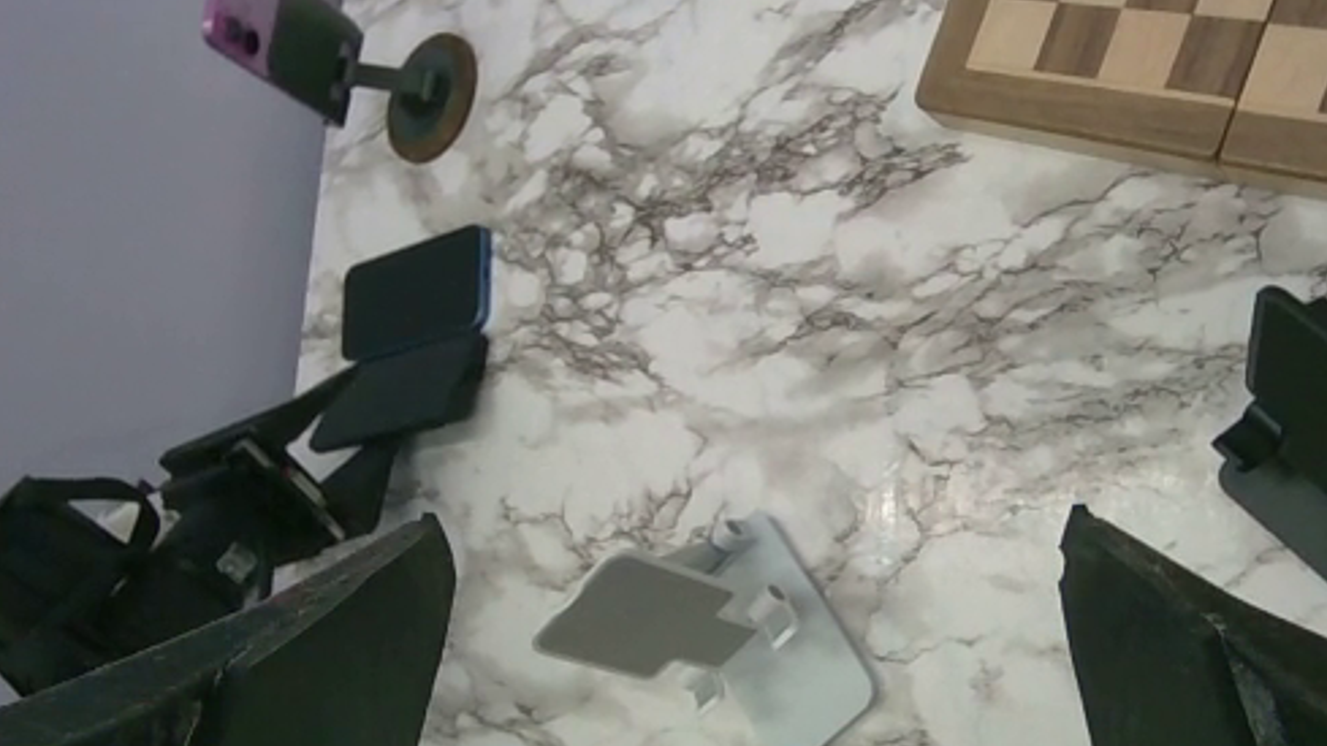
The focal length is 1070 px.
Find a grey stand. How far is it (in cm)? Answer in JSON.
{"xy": [709, 633], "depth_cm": 45.9}
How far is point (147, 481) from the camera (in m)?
0.723
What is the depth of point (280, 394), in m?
0.829
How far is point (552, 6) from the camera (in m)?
0.685
